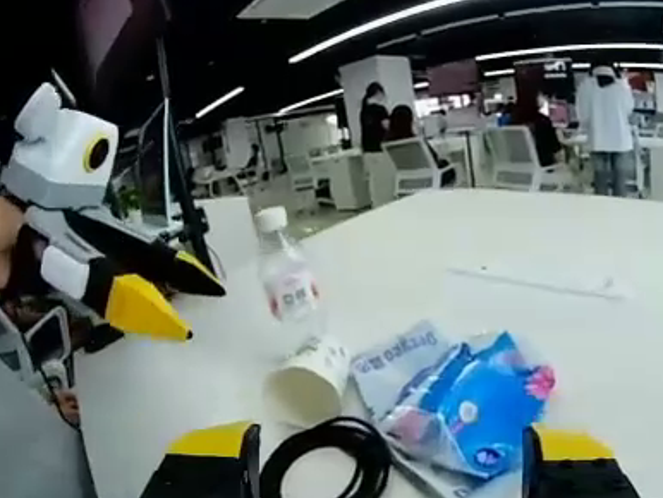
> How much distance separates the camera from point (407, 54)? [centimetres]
521.2 cm.
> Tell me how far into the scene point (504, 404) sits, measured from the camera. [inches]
9.8 in.
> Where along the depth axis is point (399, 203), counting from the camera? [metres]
1.100 m.
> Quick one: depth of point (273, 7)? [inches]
113.6 in.
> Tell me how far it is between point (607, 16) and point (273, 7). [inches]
175.7 in.
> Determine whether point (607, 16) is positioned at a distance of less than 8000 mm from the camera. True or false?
True.
